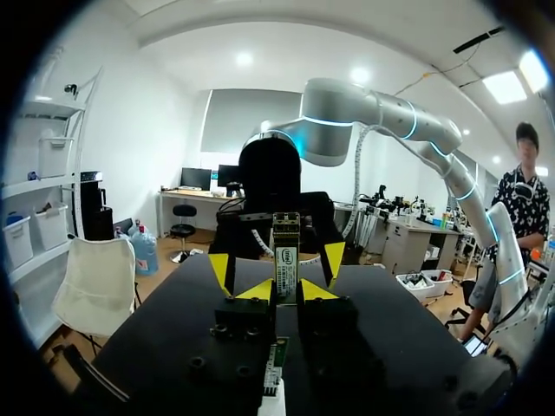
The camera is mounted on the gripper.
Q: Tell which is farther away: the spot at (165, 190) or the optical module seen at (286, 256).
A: the spot at (165, 190)
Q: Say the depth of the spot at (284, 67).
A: 189.1 cm
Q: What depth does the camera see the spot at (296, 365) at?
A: 21.2 cm
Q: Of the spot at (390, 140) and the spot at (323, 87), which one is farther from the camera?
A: the spot at (390, 140)
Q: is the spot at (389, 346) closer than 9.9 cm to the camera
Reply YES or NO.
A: NO
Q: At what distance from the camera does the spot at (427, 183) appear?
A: 249.7 cm
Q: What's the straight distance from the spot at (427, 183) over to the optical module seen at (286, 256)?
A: 352.2 cm
